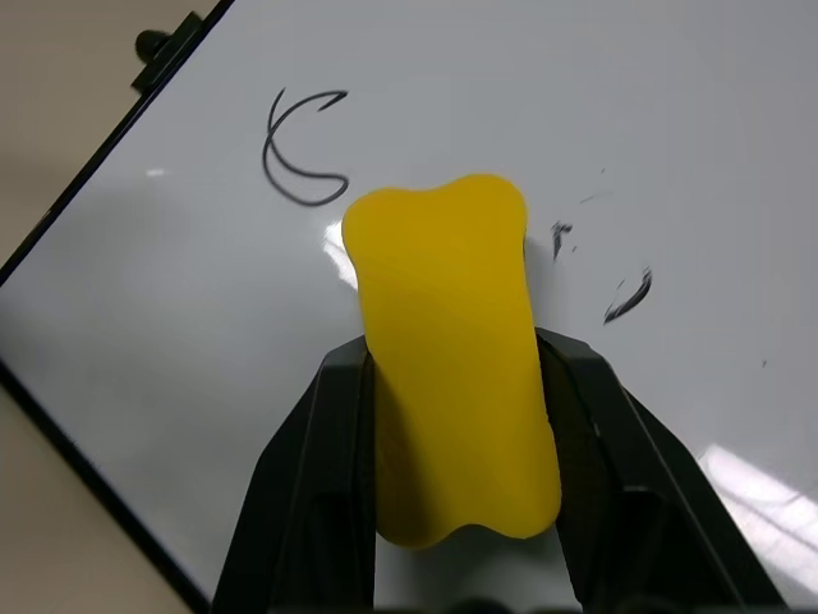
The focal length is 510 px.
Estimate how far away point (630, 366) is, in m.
0.105
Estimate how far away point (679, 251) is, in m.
0.109
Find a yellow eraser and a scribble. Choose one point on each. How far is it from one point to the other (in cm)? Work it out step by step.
Yellow eraser: pixel (464, 438), depth ~ 8.3 cm
Scribble: pixel (336, 95), depth ~ 14.4 cm
Gap in the image plane ~ 8.7 cm
Depth gap = 14.4 - 8.3 = 6.1 cm
Distance = sqrt(gap in the image plane**2 + depth gap**2) = sqrt(8.7**2 + 6.1**2) = 10.6 cm
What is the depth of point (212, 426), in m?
0.122
